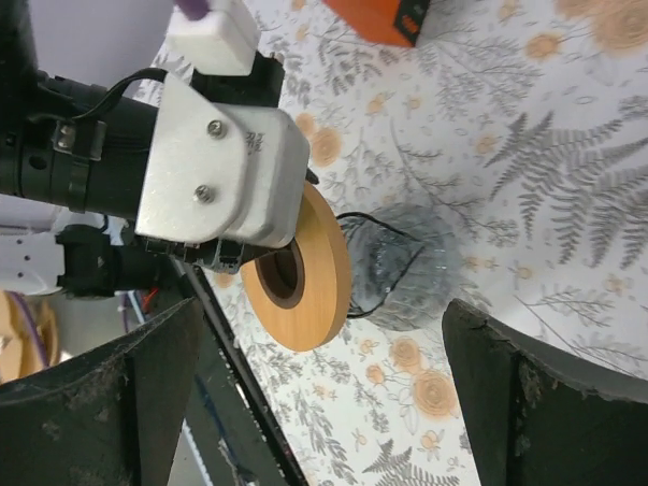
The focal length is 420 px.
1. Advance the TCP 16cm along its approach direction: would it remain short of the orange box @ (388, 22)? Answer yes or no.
Yes.
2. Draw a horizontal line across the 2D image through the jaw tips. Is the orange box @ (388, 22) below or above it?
Above.
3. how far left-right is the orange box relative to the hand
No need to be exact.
Right by 6cm.
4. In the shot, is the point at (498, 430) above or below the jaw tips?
Below.
